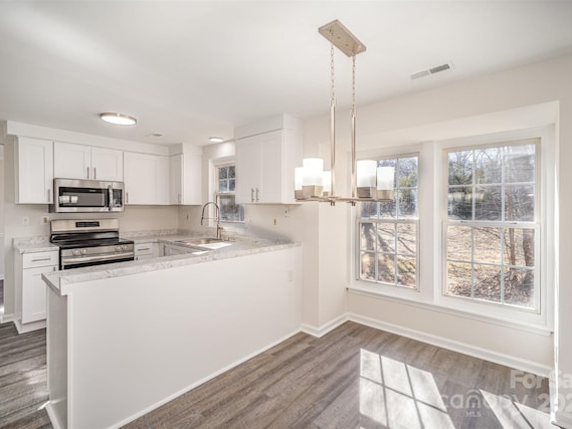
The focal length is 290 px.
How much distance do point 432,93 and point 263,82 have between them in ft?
4.70

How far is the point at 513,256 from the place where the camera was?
271 centimetres

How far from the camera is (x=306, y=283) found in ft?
11.1

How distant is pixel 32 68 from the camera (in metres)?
2.17

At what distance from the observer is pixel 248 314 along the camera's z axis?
280 centimetres

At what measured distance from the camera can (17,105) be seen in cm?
295

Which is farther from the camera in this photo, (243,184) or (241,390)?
(243,184)

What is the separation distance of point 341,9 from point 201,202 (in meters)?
3.99

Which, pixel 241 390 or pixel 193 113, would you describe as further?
pixel 193 113

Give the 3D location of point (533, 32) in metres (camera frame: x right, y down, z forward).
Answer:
(1.44, -1.06, 1.67)

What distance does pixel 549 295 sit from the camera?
2487 mm

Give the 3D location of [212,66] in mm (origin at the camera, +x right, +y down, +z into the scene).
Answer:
(-527, -1066, 2126)

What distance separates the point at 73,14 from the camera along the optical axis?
1.57 meters

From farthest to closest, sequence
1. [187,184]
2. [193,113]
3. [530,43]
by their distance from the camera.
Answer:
[187,184] > [193,113] > [530,43]

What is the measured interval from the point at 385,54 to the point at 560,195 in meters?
1.49

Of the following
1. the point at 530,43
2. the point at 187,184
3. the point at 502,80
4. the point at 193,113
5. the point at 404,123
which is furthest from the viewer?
the point at 187,184

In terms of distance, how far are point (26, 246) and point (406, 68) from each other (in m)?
4.52

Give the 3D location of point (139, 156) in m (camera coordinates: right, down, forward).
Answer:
(-2.30, -0.92, 4.66)

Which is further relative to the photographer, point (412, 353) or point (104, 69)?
point (412, 353)

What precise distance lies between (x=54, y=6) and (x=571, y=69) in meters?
3.08

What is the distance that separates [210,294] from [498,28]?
2662mm

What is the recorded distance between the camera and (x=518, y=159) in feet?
8.77

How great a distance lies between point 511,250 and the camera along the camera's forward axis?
2719 millimetres
